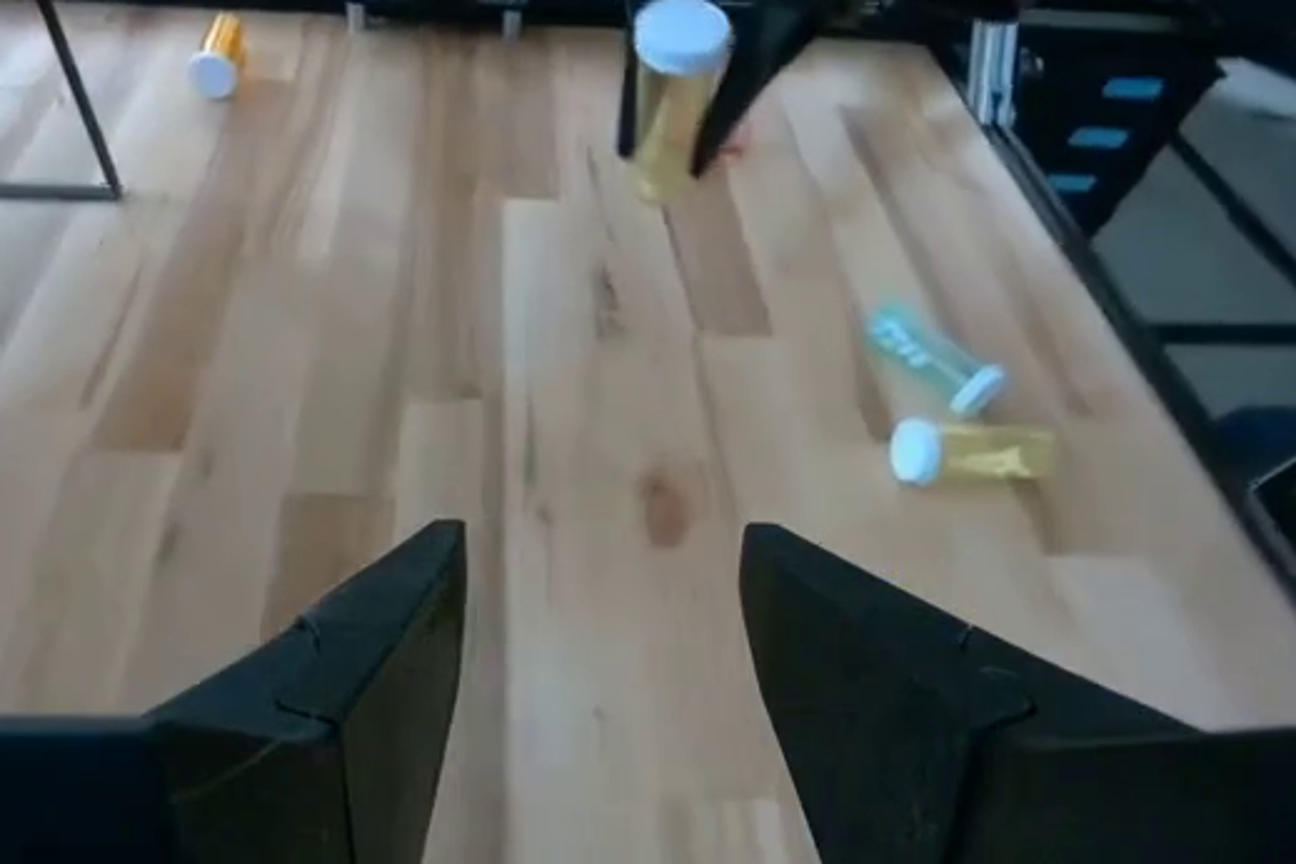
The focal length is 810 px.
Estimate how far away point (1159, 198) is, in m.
2.002
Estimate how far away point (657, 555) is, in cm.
31.7
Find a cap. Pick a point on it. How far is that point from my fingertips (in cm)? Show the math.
Where the fingertips would meet: at (619, 563), depth ~ 11.0 cm
Cap: at (975, 393), depth ~ 35.4 cm
Forward = object depth - fingertip depth = 35.4 - 11.0 = 24.4 cm
Right of the fingertips ~ 17.9 cm
Down from the fingertips ~ -3.1 cm
Total distance = sqrt(forward**2 + right**2 + down**2) = sqrt(24.4**2 + 17.9**2 + (-3.1)**2) = 30.4 cm
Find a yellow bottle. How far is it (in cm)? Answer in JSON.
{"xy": [942, 453], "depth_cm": 34.2}
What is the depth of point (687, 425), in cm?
35.8
